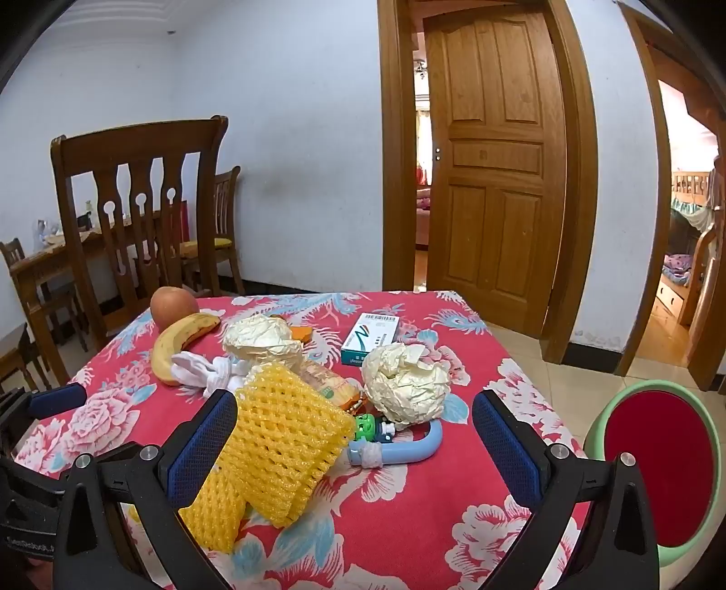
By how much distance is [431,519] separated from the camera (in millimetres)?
134

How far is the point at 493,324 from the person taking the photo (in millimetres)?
1493

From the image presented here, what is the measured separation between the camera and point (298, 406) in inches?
5.61

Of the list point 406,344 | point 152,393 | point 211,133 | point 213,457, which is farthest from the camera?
point 211,133

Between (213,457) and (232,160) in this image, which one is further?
(232,160)

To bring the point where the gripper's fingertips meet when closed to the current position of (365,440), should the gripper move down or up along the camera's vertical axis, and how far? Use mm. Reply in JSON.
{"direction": "down", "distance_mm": 52}

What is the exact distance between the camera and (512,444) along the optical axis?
72 mm

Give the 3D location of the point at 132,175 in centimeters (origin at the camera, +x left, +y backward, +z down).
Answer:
(43.4, -36.6, -26.2)

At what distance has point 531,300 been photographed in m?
1.290

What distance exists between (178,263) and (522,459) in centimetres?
69.3

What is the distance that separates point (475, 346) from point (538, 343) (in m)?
1.295

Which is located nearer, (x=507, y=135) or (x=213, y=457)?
(x=213, y=457)

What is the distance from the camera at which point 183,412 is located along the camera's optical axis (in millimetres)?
211

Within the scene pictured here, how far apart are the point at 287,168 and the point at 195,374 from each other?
4.807 ft

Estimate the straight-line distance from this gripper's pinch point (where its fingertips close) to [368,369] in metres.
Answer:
0.072

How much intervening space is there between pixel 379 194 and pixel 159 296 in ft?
3.669

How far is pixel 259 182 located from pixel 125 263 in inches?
49.66

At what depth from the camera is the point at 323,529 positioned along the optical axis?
0.131 m

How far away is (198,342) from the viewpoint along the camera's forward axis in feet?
1.066

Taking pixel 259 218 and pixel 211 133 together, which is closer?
pixel 211 133

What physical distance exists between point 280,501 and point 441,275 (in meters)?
1.685

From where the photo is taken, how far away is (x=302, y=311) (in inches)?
16.30

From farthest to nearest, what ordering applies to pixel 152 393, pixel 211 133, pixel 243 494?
1. pixel 211 133
2. pixel 152 393
3. pixel 243 494

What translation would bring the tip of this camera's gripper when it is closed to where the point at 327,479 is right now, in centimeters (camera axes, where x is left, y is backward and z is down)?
(2.1, -3.7, 7.9)

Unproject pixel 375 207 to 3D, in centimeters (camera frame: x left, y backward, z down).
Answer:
(-9.3, -127.0, -48.6)

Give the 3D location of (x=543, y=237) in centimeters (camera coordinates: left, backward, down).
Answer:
(-93.7, -114.7, -36.6)

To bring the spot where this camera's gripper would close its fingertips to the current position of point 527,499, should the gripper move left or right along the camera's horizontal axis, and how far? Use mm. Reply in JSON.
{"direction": "right", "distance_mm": 47}
